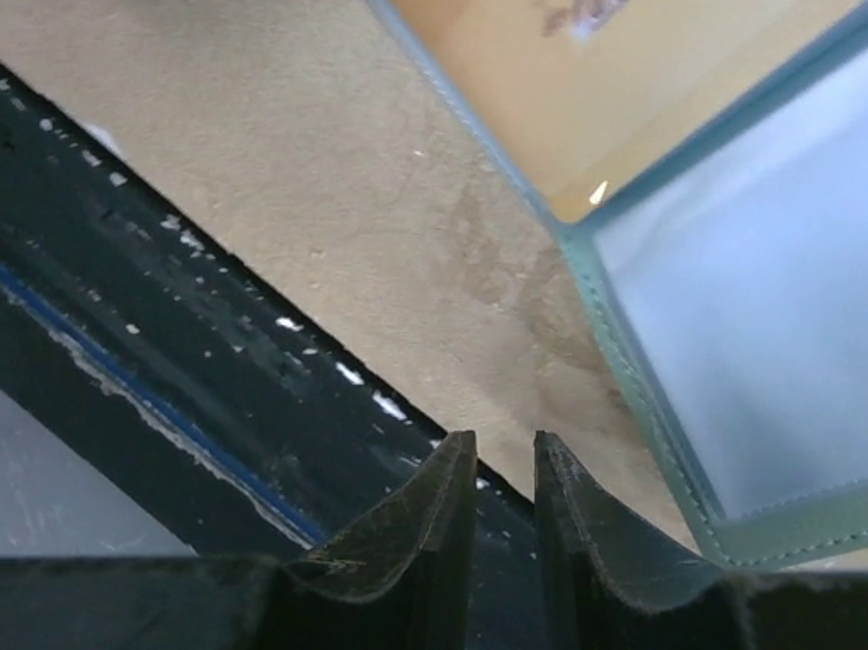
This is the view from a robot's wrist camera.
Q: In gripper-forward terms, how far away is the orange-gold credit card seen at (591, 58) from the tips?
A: 24 mm
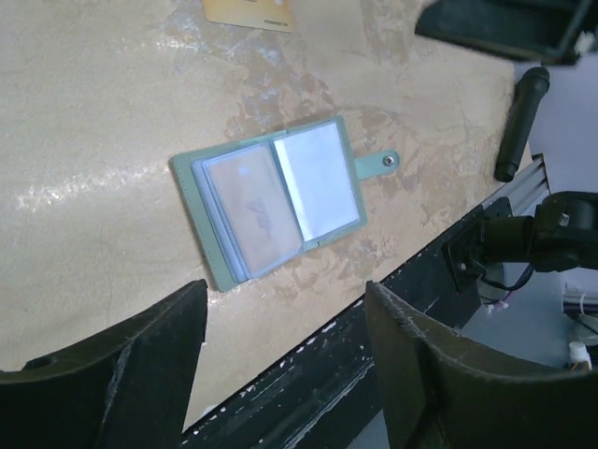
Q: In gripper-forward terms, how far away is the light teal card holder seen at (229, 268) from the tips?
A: 76 mm
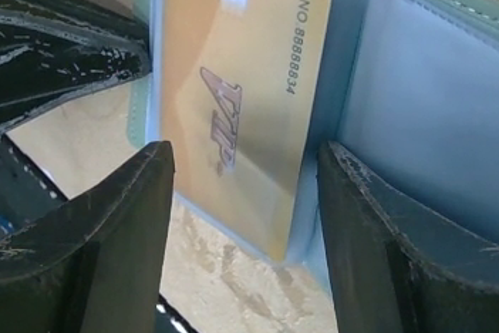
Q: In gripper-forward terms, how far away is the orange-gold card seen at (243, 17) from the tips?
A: 23 mm
